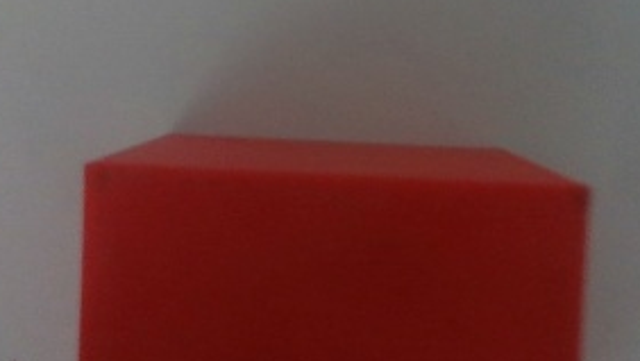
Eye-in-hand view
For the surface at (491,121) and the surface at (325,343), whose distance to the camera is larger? The surface at (491,121), I'd say.
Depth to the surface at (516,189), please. Approximately 106 millimetres.
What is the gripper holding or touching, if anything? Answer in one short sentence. No gripper fingers are in view, so I can't tell whether it is holding or touching anything.
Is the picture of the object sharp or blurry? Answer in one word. Blurry
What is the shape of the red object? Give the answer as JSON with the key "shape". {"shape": "box-like block"}
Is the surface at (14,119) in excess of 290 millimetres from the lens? no
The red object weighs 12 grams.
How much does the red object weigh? 12 grams
